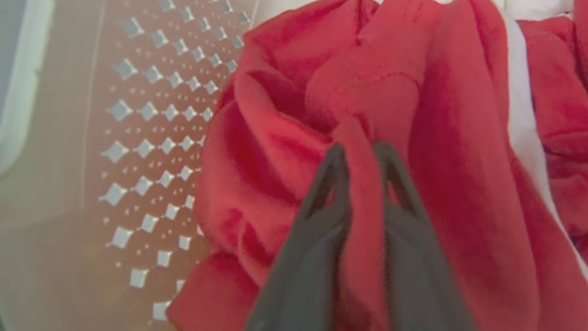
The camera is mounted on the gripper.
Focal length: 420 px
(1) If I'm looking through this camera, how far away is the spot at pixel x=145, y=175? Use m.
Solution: 0.166 m
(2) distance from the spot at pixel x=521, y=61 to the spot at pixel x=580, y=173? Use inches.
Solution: 2.2 in
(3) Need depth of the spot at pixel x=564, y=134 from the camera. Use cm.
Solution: 16.4 cm
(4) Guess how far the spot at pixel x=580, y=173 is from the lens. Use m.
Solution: 0.156 m
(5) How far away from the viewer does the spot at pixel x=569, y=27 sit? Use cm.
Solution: 18.8 cm
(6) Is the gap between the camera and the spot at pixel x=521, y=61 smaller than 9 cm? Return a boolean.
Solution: False
